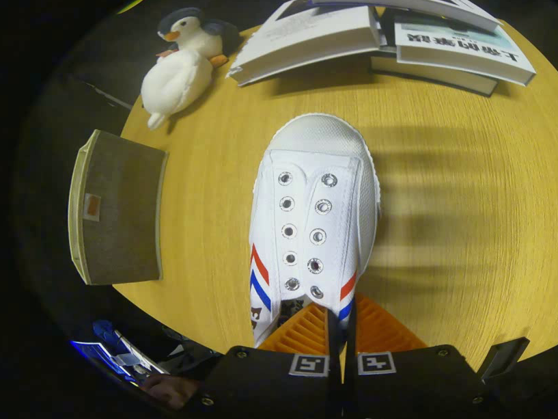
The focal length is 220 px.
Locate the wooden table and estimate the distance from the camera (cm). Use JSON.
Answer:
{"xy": [486, 226], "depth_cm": 14.5}

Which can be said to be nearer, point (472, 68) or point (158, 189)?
point (472, 68)

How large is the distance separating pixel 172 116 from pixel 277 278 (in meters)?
0.45

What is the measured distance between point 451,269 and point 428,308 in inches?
2.06

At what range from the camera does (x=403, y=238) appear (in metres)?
0.19

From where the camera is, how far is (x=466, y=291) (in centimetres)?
14.7

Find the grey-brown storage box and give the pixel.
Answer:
[117, 209]

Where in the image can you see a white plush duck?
(179, 69)

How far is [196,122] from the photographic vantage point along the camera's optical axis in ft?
1.15

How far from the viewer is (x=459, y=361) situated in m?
0.04

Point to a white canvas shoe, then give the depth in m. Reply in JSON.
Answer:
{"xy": [312, 219], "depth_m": 0.117}

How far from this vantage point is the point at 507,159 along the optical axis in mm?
134

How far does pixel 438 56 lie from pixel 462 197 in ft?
0.53

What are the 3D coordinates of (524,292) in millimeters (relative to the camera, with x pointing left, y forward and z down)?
(-244, 109, 107)

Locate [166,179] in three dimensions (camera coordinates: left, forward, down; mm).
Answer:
(208, 367, -59)

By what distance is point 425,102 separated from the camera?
0.594 feet

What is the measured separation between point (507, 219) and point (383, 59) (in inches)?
9.40

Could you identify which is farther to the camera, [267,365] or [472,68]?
[472,68]

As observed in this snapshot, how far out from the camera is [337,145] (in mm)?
116

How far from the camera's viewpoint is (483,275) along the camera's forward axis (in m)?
0.14
